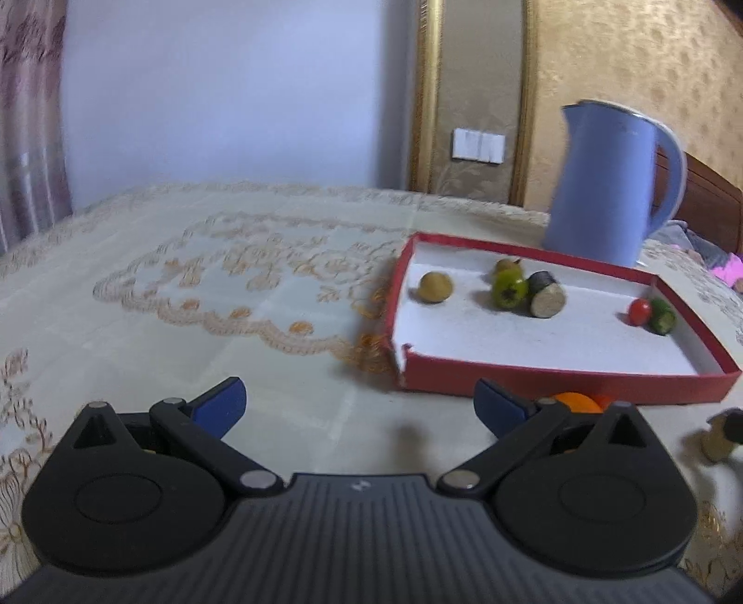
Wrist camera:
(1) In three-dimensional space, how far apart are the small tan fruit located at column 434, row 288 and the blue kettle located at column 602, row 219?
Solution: I'd say 275 mm.
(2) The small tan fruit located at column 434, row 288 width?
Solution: That'd be about 29 mm.
